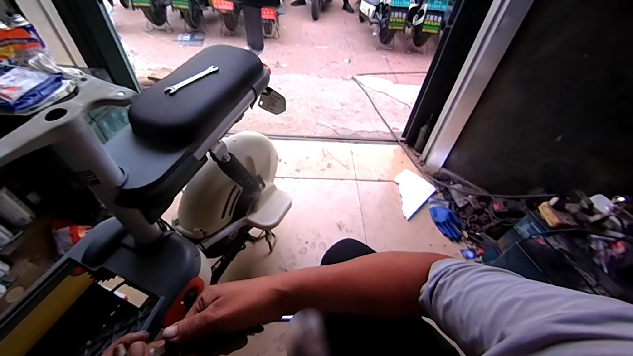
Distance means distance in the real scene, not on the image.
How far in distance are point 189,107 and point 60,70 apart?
0.599 metres

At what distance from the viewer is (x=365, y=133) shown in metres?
1.592

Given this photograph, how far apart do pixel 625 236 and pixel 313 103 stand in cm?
158.1

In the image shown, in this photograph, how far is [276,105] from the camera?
81.8 centimetres

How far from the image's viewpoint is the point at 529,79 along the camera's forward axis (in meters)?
0.905

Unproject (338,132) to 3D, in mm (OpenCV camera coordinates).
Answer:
(123, -263, 1554)

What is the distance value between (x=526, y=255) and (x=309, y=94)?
5.317 ft

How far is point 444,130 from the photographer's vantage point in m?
1.204

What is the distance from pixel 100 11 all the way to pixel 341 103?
133.8 centimetres

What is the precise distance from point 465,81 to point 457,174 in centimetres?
43.0

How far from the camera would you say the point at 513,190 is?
3.625ft

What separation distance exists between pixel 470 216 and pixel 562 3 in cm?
76.2

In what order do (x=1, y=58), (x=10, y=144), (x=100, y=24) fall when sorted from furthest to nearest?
(x=100, y=24), (x=1, y=58), (x=10, y=144)

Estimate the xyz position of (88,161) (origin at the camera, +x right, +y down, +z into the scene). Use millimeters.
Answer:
(-339, -25, 404)

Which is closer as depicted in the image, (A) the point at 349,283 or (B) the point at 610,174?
(A) the point at 349,283

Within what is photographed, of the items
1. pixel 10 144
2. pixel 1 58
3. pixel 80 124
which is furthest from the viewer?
pixel 1 58

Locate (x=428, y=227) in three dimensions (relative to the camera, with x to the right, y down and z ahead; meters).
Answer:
(0.474, 0.208, 1.149)

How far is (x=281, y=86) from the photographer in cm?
201.4

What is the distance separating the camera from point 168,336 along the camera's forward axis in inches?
12.42

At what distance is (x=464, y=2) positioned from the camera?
1.022 meters

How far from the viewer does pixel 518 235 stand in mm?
915

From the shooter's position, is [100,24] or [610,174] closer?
[610,174]

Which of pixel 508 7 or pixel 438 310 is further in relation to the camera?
pixel 508 7
